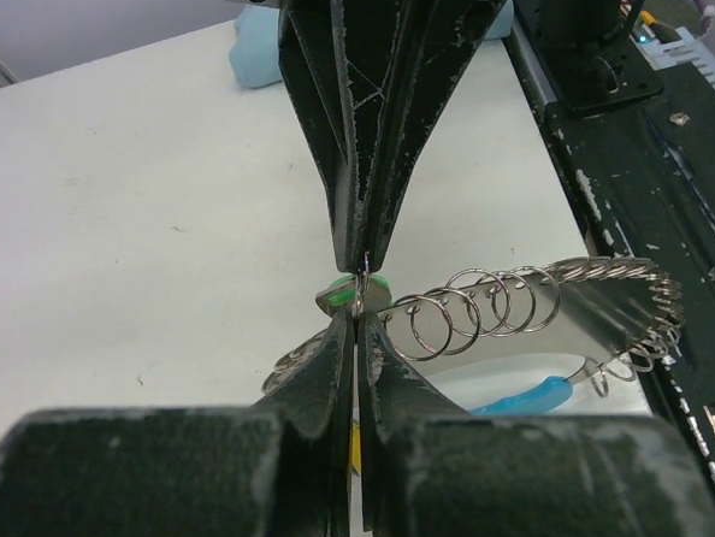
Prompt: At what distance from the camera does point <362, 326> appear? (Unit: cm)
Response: About 12.8 centimeters.

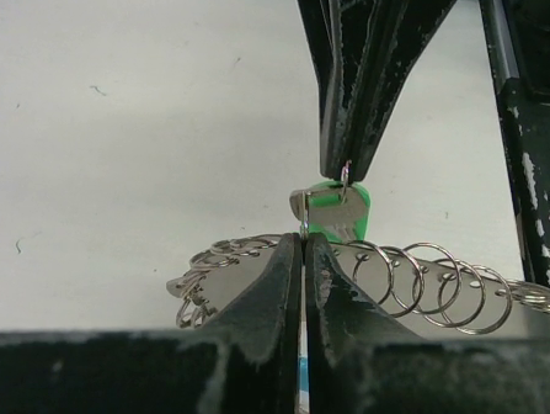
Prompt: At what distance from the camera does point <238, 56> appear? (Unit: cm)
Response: About 39.2 centimeters.

